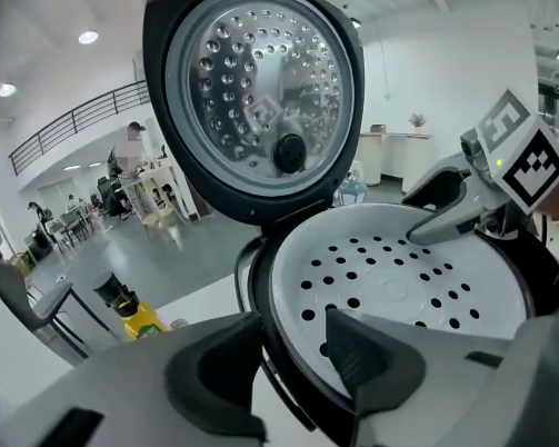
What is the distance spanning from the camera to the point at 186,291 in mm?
1109

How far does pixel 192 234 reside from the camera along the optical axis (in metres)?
1.830

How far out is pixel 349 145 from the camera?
229 millimetres

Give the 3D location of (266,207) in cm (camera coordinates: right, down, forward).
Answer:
(-1.5, -1.8, 18.7)

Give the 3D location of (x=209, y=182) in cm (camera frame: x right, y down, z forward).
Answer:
(-6.1, -3.6, 14.1)

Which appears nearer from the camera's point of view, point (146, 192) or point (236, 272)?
point (236, 272)

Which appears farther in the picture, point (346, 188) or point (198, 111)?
point (346, 188)

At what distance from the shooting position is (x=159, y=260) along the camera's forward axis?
58.57 inches

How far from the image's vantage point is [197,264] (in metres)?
1.377

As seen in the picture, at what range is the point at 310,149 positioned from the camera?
20.8cm

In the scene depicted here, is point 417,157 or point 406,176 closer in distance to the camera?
point 417,157

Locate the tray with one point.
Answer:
(415,275)

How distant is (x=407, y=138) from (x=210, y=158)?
2.316 meters

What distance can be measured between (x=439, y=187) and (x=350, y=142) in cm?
14.4

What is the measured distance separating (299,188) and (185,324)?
1.185 ft

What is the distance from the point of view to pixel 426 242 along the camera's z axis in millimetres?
146

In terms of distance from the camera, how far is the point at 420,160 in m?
1.515

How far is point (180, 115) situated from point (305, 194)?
0.527ft
